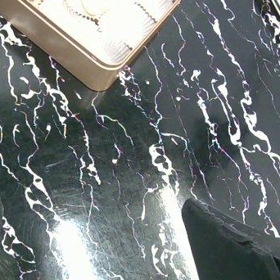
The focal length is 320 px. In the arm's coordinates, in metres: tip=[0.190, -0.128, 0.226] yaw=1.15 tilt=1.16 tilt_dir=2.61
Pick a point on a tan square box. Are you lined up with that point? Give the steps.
Tan square box: at (55, 44)
Where the gripper would land, going straight down: (43, 236)
Gap right in the picture ~ -0.003 m
Gap up in the picture ~ 0.223 m
Picture right, in the arm's axes = (cos(yaw), sin(yaw)) = (cos(1.15), sin(1.15)) = (0.408, 0.913)
Picture up, in the arm's axes = (-sin(yaw), cos(yaw)) = (-0.913, 0.408)
Move = gap right * picture right + gap up * picture up = -0.003 * (0.408, 0.913) + 0.223 * (-0.913, 0.408) = (-0.205, 0.088) m
Goal = tip + move = (0.190, -0.128) + (-0.205, 0.088) = (-0.015, -0.040) m
Length of the move = sqrt((-0.205)**2 + 0.088**2) = 0.223 m
Lined up (within 0.02 m)? 0.223 >= 0.02, so no
